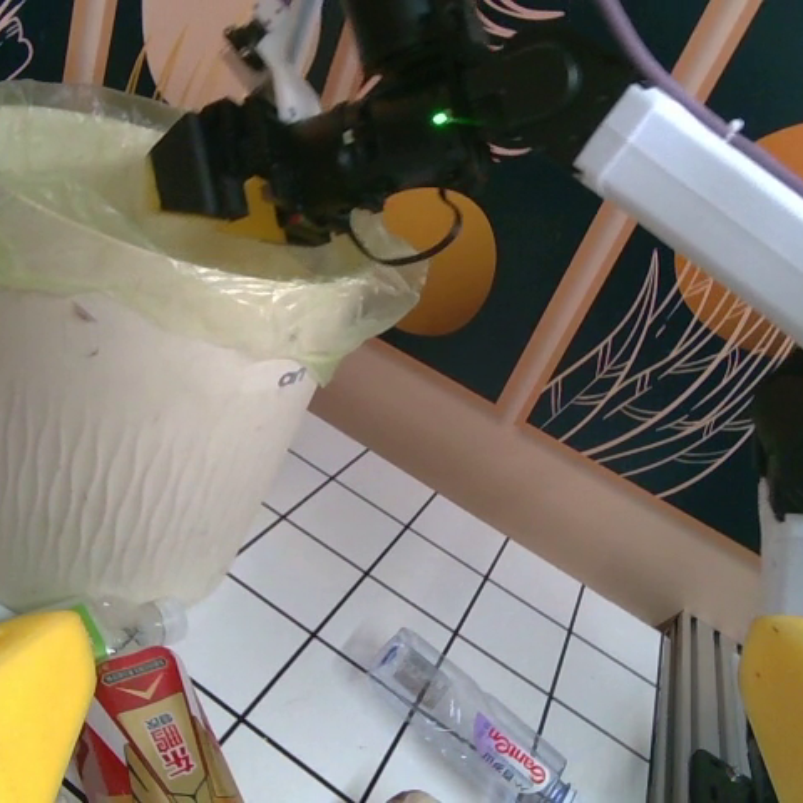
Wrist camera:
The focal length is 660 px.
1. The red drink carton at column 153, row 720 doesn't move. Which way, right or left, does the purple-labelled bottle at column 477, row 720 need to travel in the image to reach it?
left
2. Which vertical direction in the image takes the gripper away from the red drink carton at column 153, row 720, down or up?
up
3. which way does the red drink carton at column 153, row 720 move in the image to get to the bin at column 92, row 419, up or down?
up
